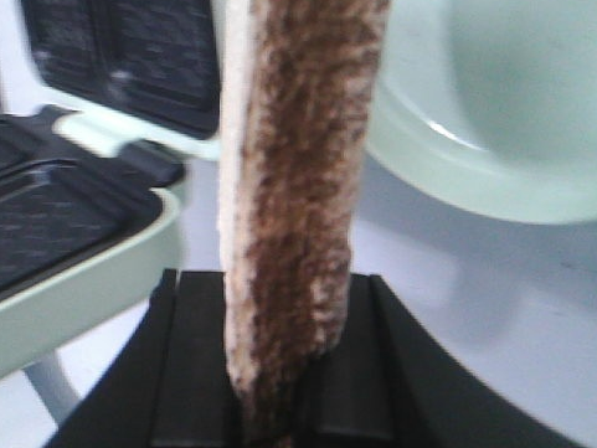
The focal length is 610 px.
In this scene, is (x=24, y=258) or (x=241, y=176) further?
(x=24, y=258)

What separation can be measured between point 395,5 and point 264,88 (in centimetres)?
17.6

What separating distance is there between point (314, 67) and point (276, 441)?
0.180ft

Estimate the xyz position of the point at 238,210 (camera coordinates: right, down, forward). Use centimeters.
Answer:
(-0.8, -0.2, 8.2)

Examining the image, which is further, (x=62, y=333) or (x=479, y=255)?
(x=479, y=255)

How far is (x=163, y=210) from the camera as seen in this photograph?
24.7 centimetres

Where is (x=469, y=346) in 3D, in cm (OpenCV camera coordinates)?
(7.1, 5.1, 26.4)

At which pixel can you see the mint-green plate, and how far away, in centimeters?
(519, 102), 20.7 centimeters

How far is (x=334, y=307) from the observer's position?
0.291 feet

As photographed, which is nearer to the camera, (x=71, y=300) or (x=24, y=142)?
(x=71, y=300)

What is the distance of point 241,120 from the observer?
7.8 cm

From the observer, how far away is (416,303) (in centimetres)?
28.0

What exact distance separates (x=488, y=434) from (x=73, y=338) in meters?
0.187

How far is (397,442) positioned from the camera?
0.083 meters

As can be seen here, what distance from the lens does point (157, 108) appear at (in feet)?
0.989

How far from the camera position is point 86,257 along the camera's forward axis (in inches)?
8.89

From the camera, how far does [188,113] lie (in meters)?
0.277

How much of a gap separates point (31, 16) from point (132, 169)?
0.606 ft
